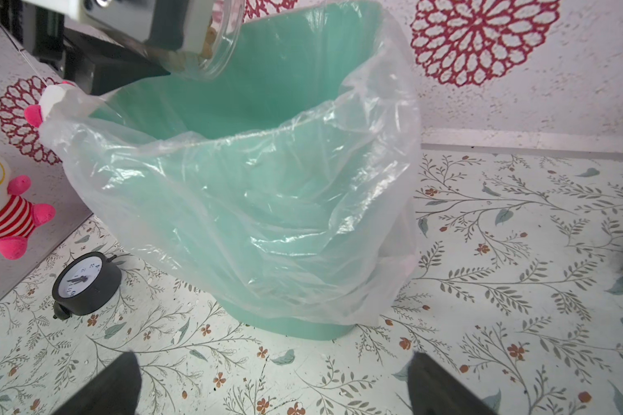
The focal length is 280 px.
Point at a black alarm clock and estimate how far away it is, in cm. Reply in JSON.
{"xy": [87, 281], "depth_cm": 42.5}
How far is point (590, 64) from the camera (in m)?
0.365
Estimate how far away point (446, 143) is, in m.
0.499
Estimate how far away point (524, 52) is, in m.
0.387
